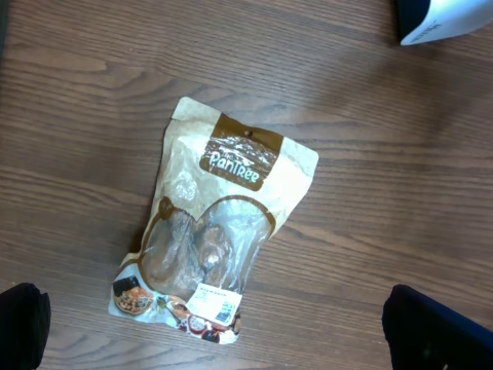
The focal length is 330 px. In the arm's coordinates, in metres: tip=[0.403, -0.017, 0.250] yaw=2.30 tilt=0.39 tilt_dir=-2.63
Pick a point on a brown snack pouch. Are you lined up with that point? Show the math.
Brown snack pouch: pixel (236, 170)
Going straight down, the gripper lands at: (182, 201)
Error right in the image ≈ 0.053 m
Error up in the image ≈ 0.031 m
Image right, in the arm's axes = (cos(yaw), sin(yaw)) = (cos(2.30), sin(2.30)) = (-0.666, 0.746)
Image up, in the arm's axes = (-sin(yaw), cos(yaw)) = (-0.746, -0.666)
Move = error right × image right + error up × image up = 0.053 × (-0.666, 0.746) + 0.031 × (-0.746, -0.666) = (-0.058, 0.019) m
New position = tip + move = (0.403, -0.017) + (-0.058, 0.019) = (0.345, 0.002) m
Length of the move = √((-0.058)² + 0.019²) = 0.061 m
Lined up (within 0.02 m)? 0.061 ≥ 0.02, so no
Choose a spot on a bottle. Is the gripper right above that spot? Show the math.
Bottle: pixel (434, 20)
Going straight down, the gripper lands at: (182, 201)
Error right in the image ≈ 0.223 m
Error up in the image ≈ 0.169 m
Image right, in the arm's axes = (cos(yaw), sin(yaw)) = (cos(2.30), sin(2.30)) = (-0.666, 0.746)
Image up, in the arm's axes = (-sin(yaw), cos(yaw)) = (-0.746, -0.666)
Move = error right × image right + error up × image up = 0.223 × (-0.666, 0.746) + 0.169 × (-0.746, -0.666) = (-0.275, 0.054) m
New position = tip + move = (0.403, -0.017) + (-0.275, 0.054) = (0.128, 0.037) m
Length of the move = √((-0.275)² + 0.054²) = 0.280 m
Lined up (within 0.02 m)? 0.280 ≥ 0.02, so no
